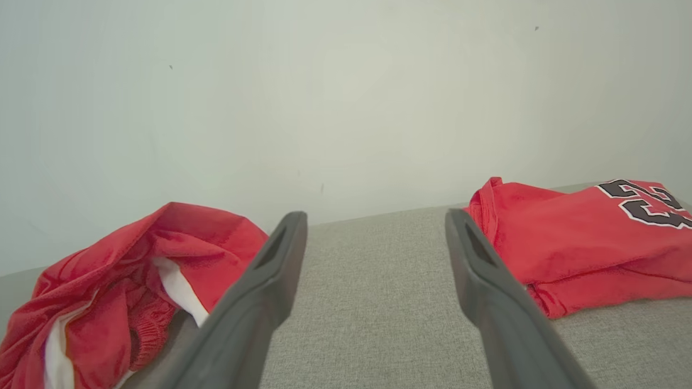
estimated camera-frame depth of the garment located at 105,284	11.1 inches
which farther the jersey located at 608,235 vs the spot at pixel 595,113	the spot at pixel 595,113
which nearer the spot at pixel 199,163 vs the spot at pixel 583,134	the spot at pixel 583,134
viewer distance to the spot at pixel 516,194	13.9 inches
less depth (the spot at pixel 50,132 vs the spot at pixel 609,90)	the spot at pixel 609,90
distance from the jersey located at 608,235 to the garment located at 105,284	15.7 inches
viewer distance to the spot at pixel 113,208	27.3 inches
